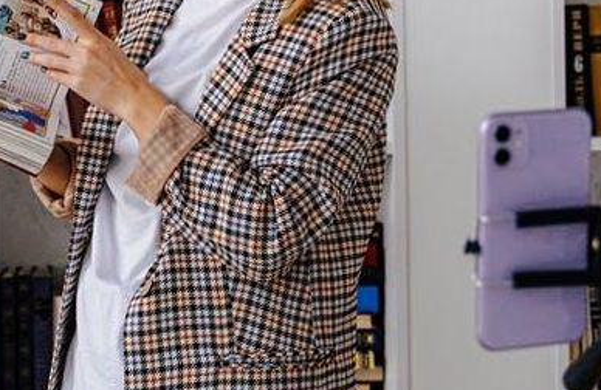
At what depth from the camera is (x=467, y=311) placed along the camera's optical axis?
222 centimetres

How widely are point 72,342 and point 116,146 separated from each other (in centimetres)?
28

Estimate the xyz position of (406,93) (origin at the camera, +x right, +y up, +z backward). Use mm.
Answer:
(190, 184, -2177)

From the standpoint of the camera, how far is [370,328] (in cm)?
224

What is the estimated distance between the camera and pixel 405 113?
218 cm

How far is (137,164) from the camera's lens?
4.77ft

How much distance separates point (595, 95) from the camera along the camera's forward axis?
2.31m

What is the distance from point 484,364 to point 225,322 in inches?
33.2

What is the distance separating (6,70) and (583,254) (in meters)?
0.99

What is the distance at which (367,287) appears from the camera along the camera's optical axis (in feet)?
7.28

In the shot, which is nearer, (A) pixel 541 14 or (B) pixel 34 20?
(B) pixel 34 20

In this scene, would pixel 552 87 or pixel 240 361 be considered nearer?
pixel 240 361

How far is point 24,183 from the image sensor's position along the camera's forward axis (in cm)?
242

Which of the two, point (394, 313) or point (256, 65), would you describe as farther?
point (394, 313)

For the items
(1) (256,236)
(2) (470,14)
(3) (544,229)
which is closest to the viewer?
(3) (544,229)

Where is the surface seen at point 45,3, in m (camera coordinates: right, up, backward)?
(-0.34, 0.25, -1.54)

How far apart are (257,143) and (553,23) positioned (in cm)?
91

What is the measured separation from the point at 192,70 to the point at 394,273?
0.75 m

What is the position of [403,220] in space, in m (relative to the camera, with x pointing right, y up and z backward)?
(0.18, -0.04, -2.18)

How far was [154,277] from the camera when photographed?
1.52m

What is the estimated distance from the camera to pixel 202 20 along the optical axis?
63.1 inches

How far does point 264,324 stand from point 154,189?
231mm

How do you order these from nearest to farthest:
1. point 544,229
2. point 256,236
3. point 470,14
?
point 544,229, point 256,236, point 470,14
